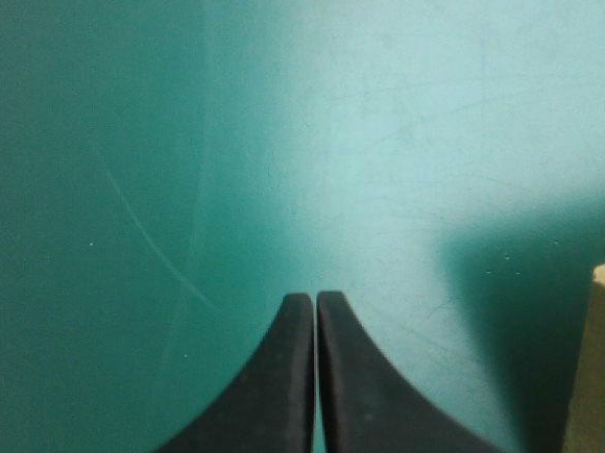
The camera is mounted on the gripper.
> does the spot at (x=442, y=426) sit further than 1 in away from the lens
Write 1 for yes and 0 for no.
1
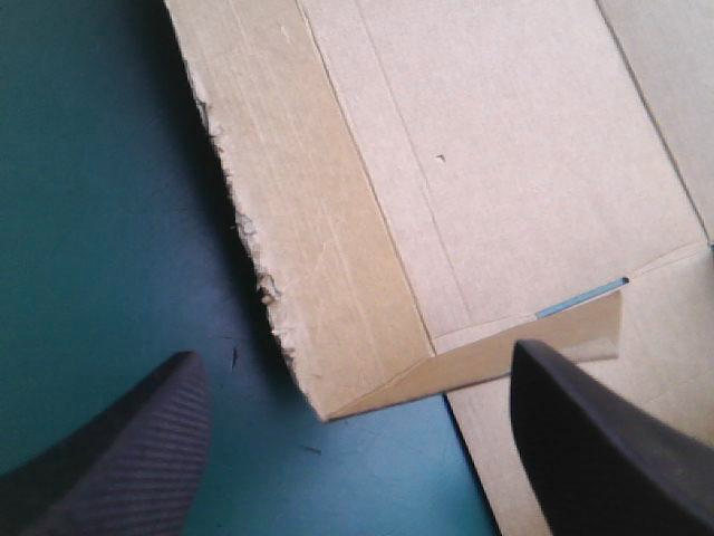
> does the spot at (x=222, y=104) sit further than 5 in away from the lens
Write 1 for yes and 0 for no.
1
